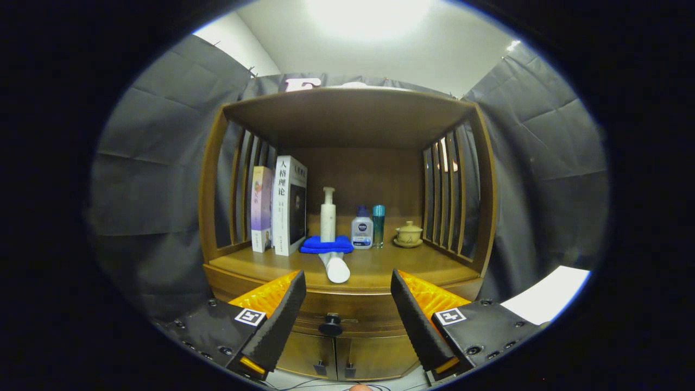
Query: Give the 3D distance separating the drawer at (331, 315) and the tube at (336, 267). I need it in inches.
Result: around 3.8 inches
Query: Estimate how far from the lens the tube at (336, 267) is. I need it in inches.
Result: around 10.6 inches
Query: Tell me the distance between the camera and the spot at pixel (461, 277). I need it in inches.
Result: around 9.9 inches
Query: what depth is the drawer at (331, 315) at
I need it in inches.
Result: around 9.1 inches
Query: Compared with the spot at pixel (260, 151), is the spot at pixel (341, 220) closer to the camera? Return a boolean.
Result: false
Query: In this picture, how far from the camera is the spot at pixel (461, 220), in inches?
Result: around 13.4 inches
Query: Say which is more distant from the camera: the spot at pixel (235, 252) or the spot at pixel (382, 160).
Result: the spot at pixel (382, 160)
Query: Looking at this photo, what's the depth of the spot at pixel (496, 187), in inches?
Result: around 9.1 inches
